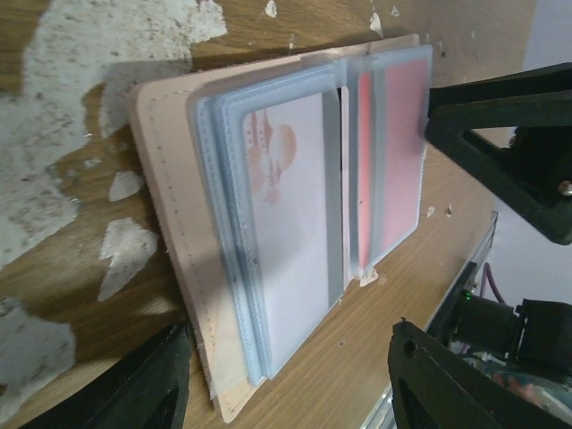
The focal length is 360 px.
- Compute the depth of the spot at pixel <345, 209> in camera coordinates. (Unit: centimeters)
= 14
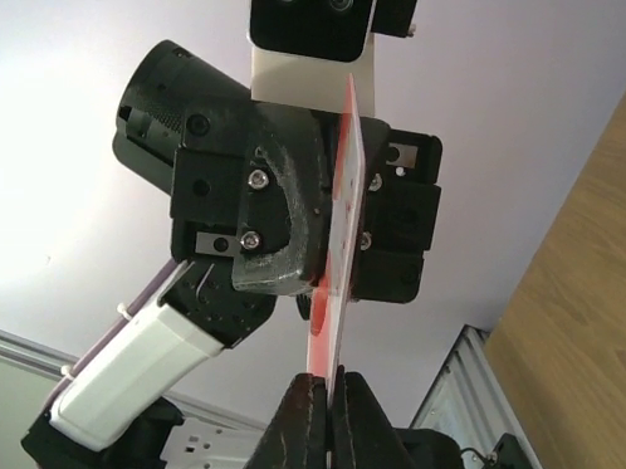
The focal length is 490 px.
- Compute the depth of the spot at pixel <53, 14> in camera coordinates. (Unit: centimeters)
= 59
